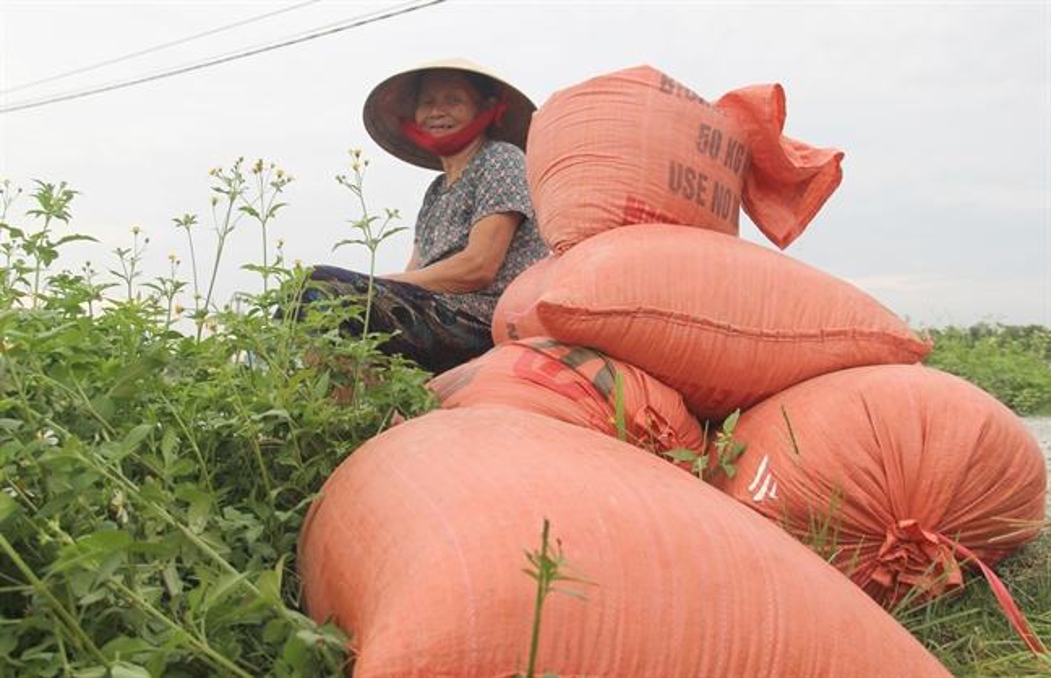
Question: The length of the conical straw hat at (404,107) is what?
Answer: Around 0.43 m

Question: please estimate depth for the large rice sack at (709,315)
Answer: Around 3.02 m

